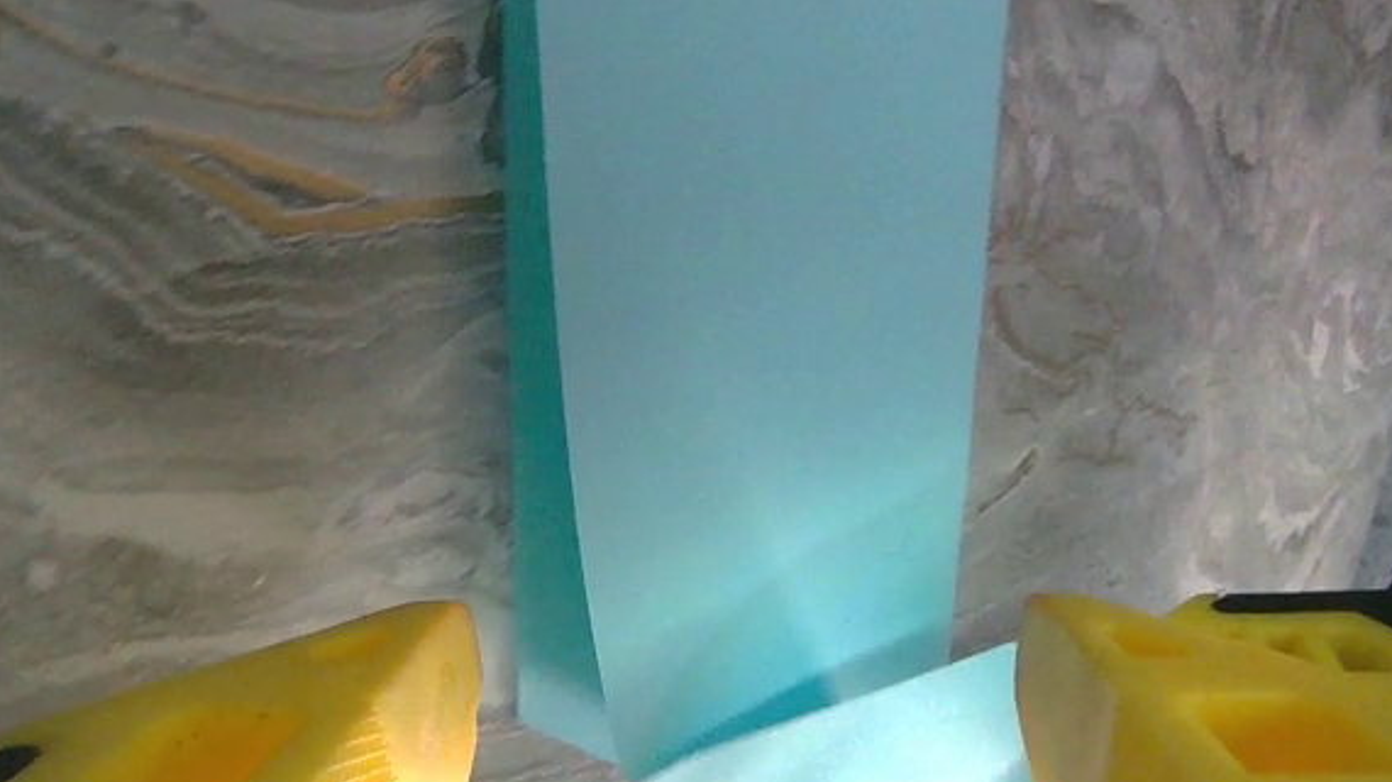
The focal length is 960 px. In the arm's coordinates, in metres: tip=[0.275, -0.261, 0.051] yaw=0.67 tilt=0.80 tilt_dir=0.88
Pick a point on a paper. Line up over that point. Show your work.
Paper: at (753, 106)
Going straight down, the gripper lands at: (533, 516)
Offset right in the picture ≈ 0.036 m
Offset up in the picture ≈ 0.047 m
Picture right, in the arm's axes = (cos(yaw), sin(yaw)) = (cos(0.67), sin(0.67)) = (0.784, 0.621)
Picture up, in the arm's axes = (-sin(yaw), cos(yaw)) = (-0.621, 0.784)
Move = offset right × picture right + offset up × picture up = 0.036 × (0.784, 0.621) + 0.047 × (-0.621, 0.784) = (-0.001, 0.059) m
Target = tip + move = (0.275, -0.261) + (-0.001, 0.059) = (0.274, -0.202) m
Length of the move = √((-0.001)² + 0.059²) = 0.059 m
Lined up to begin with (within 0.02 m)? 0.059 ≥ 0.02, so no
